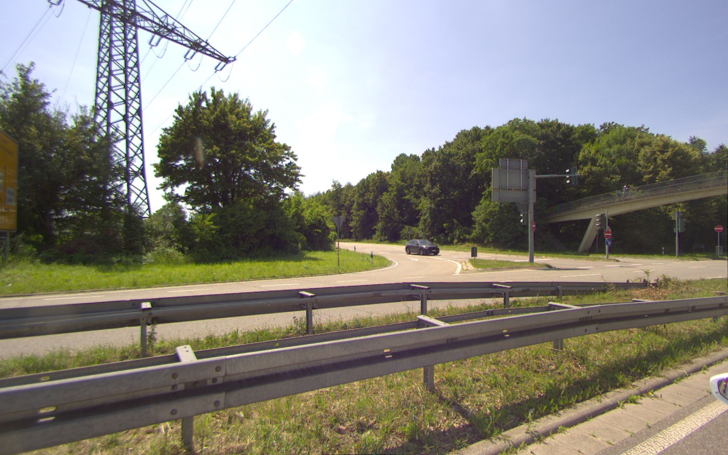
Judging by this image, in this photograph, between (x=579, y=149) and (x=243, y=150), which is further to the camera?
(x=579, y=149)

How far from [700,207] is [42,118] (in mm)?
66458

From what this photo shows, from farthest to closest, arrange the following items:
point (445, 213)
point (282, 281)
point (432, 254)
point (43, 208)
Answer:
1. point (445, 213)
2. point (432, 254)
3. point (43, 208)
4. point (282, 281)

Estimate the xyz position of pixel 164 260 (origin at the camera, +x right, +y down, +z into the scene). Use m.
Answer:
(-10.24, 1.46, 18.93)

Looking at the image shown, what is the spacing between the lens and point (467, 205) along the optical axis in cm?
6794

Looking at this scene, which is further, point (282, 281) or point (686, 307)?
point (282, 281)

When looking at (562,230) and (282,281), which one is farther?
(562,230)

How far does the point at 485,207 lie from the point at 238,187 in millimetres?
36125

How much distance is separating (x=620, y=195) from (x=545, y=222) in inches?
697

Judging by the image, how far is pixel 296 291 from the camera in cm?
1066

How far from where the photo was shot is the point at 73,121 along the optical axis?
2018 centimetres

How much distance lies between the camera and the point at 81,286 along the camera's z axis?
12.1 m

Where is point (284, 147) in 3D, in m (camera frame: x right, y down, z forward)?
(-6.35, -6.16, 28.92)

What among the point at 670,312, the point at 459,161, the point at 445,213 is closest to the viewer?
the point at 670,312

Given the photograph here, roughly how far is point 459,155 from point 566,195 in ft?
61.5

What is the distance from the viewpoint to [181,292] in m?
10.8

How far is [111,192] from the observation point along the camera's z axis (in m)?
22.2

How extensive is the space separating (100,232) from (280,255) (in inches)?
375

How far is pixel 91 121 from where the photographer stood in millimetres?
21312

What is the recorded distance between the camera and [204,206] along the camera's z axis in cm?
2626

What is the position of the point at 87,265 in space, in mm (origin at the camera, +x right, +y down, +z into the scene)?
(-11835, 1423, 15787)

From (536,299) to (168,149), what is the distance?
23.9 meters

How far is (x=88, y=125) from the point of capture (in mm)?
20775
